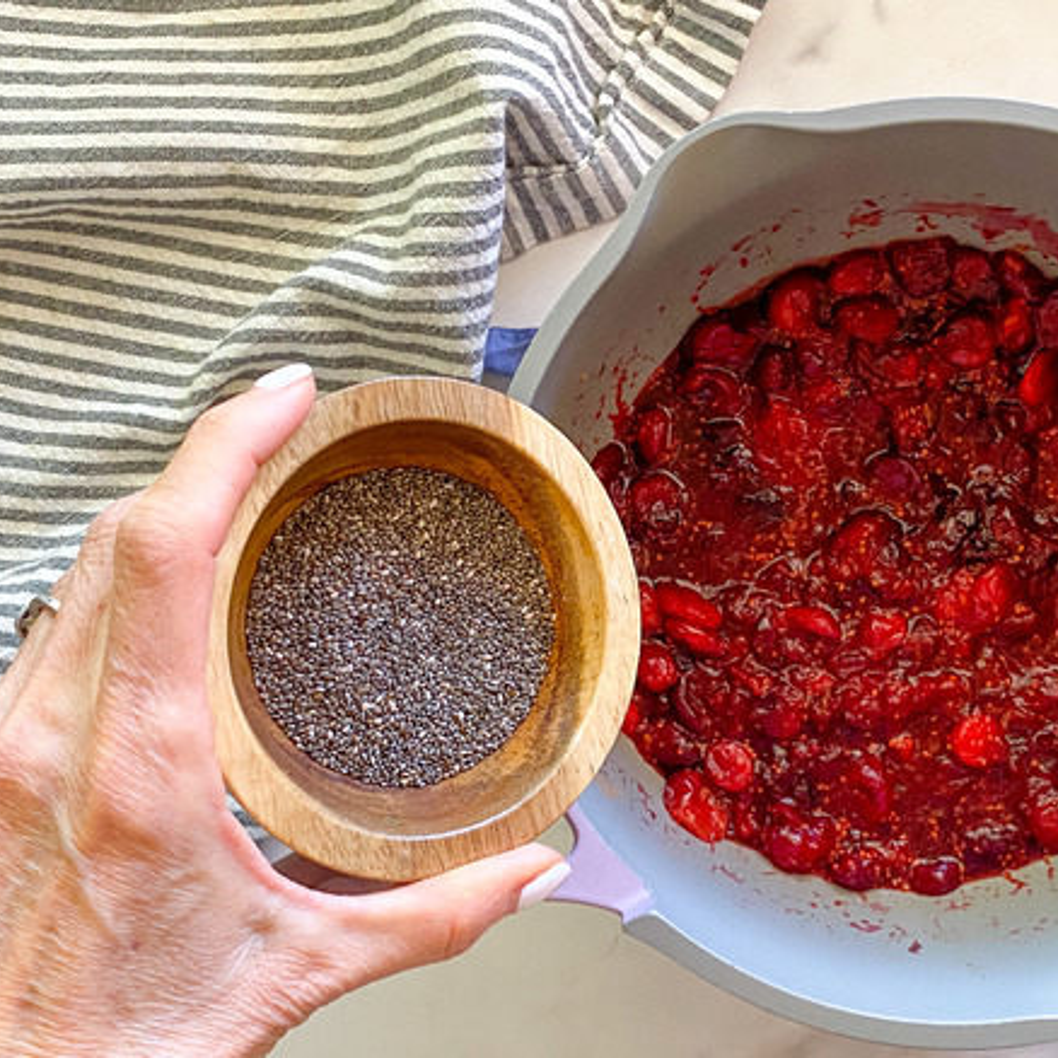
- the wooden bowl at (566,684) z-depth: 467 millimeters
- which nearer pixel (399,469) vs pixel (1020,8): pixel (399,469)
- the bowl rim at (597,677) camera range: 452 millimeters
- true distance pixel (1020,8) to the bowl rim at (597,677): 216 millimeters
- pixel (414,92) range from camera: 509 millimeters
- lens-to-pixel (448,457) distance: 473 millimeters
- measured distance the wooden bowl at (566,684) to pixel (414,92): 143 millimeters
